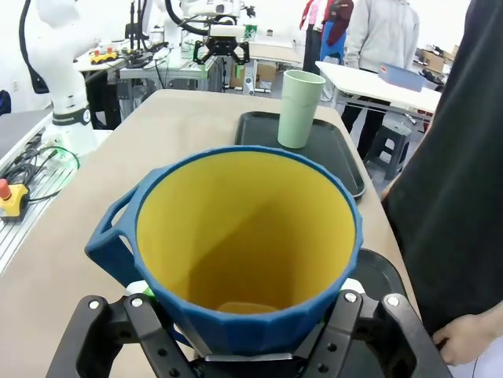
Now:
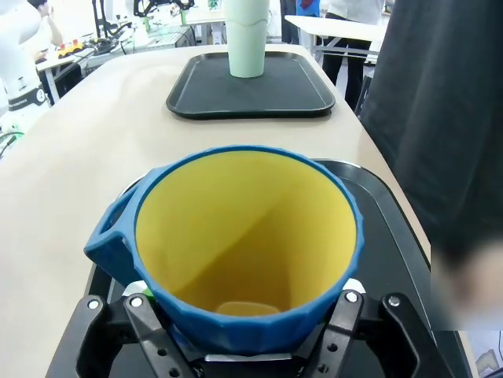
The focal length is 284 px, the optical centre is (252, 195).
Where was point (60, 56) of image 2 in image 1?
[92, 62]
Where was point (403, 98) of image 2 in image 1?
[420, 203]
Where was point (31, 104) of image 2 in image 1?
[77, 123]
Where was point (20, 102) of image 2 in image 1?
[67, 120]
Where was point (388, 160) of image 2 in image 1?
[400, 246]
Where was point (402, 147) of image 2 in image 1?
[412, 241]
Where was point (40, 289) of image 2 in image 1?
hidden
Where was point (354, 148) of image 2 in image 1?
[377, 236]
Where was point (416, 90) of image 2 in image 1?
[431, 203]
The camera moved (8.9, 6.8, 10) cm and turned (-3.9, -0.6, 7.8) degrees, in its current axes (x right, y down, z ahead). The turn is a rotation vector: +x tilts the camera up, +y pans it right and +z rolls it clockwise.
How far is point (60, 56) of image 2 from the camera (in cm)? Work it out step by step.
In image 1: (92, 62)
Lens distortion: too large to triangulate
Estimated depth ≈ 138.3 cm
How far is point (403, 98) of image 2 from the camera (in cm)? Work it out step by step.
In image 1: (420, 203)
Lens distortion: too large to triangulate
Estimated depth ≈ 30.1 cm
